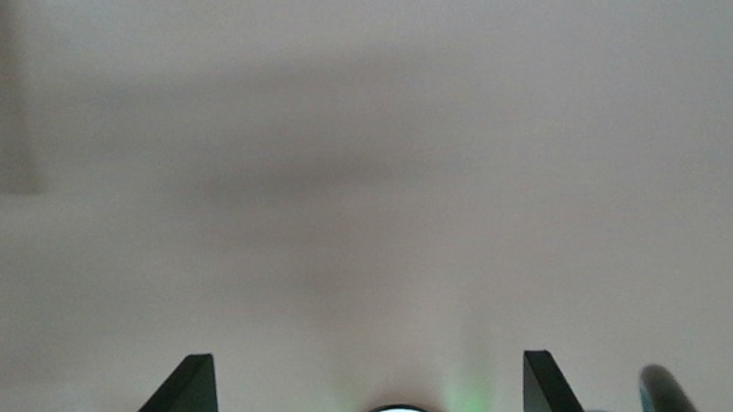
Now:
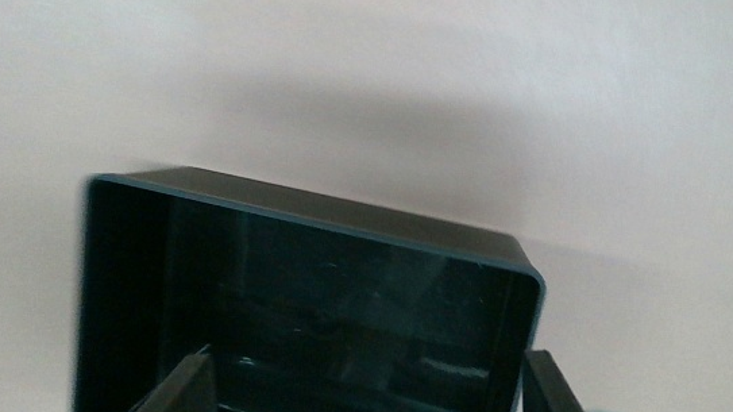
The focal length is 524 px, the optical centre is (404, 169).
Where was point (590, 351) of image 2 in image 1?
[616, 42]
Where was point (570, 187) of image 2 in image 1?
out of view
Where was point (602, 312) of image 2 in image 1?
[619, 8]
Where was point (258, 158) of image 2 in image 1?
out of view
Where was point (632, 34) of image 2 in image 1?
out of view
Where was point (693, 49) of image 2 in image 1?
out of view
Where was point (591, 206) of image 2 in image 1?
out of view
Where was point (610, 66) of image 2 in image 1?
out of view
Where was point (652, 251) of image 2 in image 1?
out of view
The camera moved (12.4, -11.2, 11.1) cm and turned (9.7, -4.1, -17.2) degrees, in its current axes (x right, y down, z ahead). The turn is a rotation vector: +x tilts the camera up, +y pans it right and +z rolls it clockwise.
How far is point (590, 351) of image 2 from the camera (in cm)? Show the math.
In image 1: (616, 42)
Lens distortion: small
Corrected for the turn = (616, 42) rotated by (-9.7, 4.1, 17.2) degrees = (672, 204)
Parallax in y = 204 - 351 = -147 px
Pixels from centre = 204 - 169 = 35 px
Depth = (focal length * move down - pixels from centre * move ahead) / parallax = (524 * (-11.2) - 35 * 11.1) / (-147) = (-5868.8 - 388.5) / (-147) = -6257.3 / (-147) = 42.6 cm
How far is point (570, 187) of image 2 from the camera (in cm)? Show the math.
In image 1: out of view, so can't triangulate
Depth by eye ≈ 40.7 cm
